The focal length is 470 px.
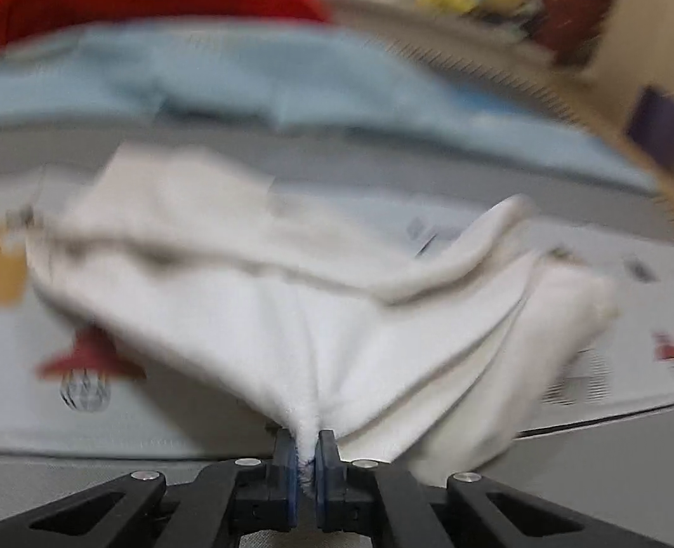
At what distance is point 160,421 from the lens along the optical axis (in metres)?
0.278

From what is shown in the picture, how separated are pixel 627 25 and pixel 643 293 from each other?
1128 millimetres

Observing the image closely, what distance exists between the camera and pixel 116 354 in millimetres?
307

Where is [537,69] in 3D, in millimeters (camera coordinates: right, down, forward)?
(643, -665, 1317)

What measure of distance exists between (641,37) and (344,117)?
1225mm

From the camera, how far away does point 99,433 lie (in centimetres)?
25.9

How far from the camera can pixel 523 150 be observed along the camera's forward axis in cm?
77.6

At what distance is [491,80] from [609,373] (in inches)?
39.99

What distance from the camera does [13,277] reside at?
33.4 cm

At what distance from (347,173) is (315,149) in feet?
0.220

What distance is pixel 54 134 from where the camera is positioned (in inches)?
20.50

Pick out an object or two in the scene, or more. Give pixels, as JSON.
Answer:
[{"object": "white garment", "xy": [320, 308]}]

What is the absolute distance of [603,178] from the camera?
2.811 feet

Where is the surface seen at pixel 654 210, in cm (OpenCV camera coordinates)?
(68.4, -15.5, 84.9)

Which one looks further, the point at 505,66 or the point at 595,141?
the point at 505,66

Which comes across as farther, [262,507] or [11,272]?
[11,272]

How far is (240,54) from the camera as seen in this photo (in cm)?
62.6

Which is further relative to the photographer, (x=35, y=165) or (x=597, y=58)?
(x=597, y=58)
